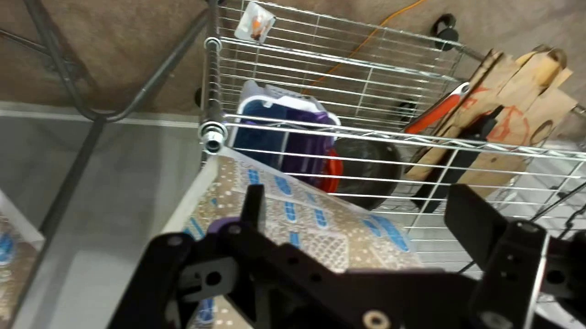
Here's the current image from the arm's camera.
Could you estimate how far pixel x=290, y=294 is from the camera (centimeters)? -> 8.4
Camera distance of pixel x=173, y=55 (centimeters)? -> 113.6
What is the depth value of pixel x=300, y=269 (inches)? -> 3.5
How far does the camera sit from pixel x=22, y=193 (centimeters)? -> 93.4
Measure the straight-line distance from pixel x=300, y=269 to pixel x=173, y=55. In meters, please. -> 1.194
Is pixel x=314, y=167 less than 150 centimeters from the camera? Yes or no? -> Yes.
